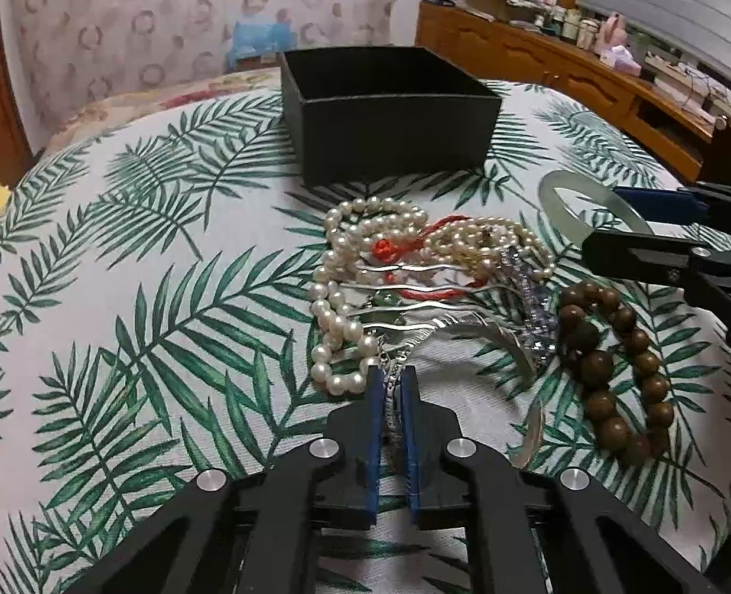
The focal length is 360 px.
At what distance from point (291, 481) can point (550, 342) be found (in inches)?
4.54

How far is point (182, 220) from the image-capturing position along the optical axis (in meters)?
0.190

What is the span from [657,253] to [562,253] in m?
0.092

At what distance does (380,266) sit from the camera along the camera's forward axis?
0.163 m

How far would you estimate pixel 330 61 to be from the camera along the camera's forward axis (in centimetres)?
25.1

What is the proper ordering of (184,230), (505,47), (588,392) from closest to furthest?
(588,392) → (184,230) → (505,47)

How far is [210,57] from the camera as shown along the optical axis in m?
1.544

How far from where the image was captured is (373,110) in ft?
0.585

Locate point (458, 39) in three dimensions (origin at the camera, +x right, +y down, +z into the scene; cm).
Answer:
(47.5, -138.6, 155.0)

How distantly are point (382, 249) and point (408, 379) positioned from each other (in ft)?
0.225

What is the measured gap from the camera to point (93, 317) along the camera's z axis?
0.479 ft

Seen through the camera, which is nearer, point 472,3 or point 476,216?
point 476,216

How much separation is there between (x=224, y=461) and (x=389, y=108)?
0.186 metres

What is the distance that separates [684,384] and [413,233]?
0.170 meters

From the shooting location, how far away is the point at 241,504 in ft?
0.223

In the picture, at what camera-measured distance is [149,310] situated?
5.95 inches

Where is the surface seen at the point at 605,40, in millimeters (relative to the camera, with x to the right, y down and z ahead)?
(1004, -1098, 1002)

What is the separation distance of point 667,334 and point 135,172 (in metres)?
0.374

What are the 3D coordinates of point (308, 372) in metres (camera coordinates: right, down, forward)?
(-0.022, 0.029, 0.139)

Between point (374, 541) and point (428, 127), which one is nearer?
point (374, 541)

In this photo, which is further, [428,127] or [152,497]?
[428,127]

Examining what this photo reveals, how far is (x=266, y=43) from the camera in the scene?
1544 millimetres

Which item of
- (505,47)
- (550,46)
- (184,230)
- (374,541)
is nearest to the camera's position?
(374,541)
